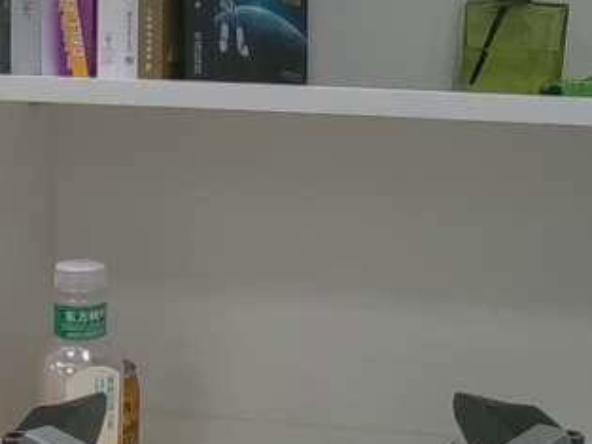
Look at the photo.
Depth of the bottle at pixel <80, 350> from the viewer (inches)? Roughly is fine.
About 22 inches

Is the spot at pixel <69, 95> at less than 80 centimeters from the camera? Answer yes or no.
Yes

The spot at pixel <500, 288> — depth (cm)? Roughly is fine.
About 76 centimeters

